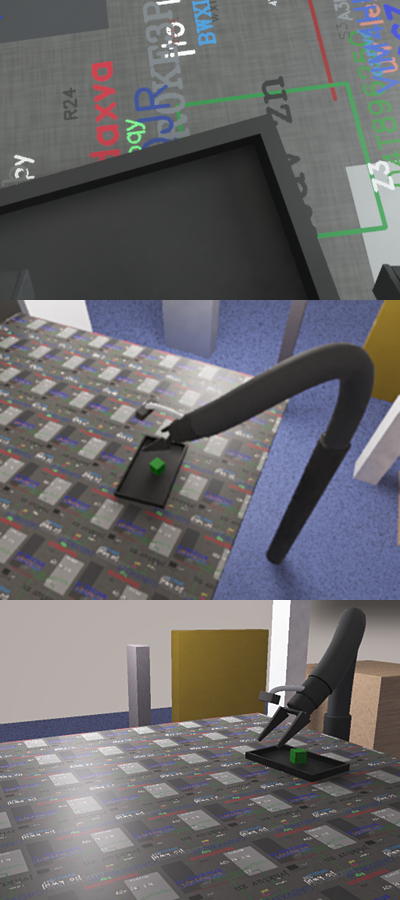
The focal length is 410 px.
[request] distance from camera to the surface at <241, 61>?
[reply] 15.4cm
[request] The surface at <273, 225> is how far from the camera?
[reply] 13.7cm
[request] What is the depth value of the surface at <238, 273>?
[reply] 13.4cm
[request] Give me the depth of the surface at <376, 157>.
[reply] 14.7cm
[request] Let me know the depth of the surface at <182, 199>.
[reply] 13.8cm
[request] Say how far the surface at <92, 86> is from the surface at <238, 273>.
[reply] 8.3cm
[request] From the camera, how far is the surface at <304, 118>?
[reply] 14.9cm
